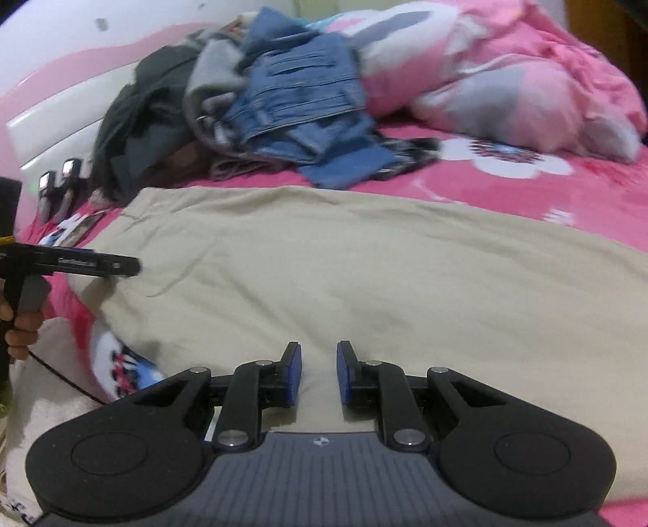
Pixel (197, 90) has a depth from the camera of 15.9 in.
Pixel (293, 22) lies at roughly 18.3 in from the camera.
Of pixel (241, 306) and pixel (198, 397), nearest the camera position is pixel (198, 397).
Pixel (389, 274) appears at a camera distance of 8.2 in.
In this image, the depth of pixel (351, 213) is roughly 11.2 in.
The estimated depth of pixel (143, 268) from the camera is 10.6 in.
